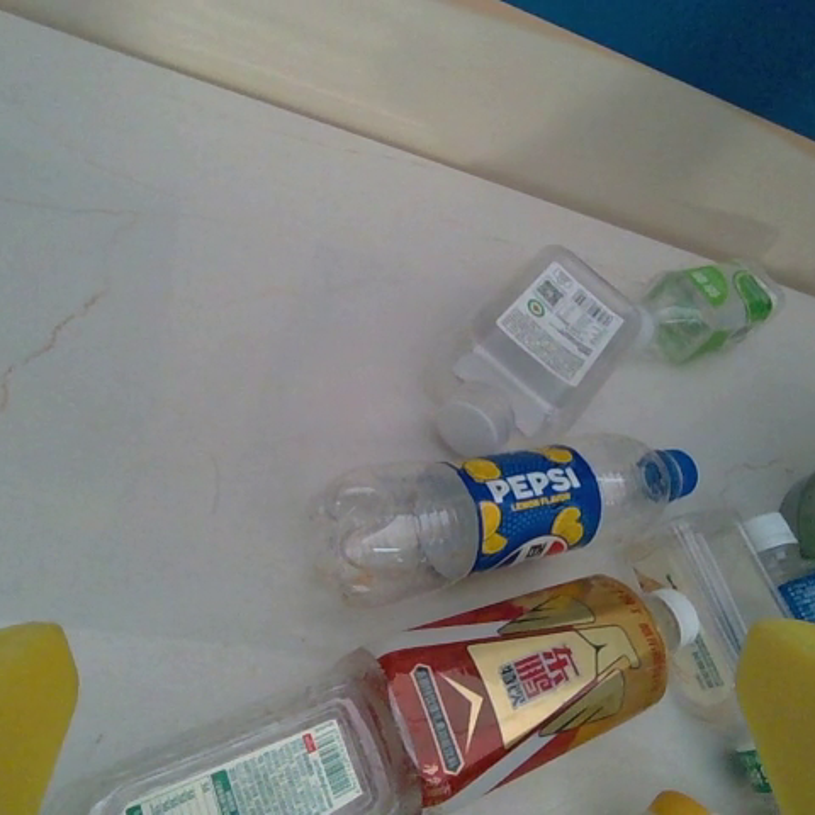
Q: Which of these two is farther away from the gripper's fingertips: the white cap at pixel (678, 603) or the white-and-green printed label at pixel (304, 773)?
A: the white cap
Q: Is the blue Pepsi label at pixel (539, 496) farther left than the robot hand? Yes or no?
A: no
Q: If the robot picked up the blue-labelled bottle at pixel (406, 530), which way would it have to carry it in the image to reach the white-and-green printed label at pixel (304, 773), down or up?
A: down
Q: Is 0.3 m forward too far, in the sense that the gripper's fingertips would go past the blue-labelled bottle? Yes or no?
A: yes
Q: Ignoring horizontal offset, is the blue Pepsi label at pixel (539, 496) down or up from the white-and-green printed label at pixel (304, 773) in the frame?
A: up
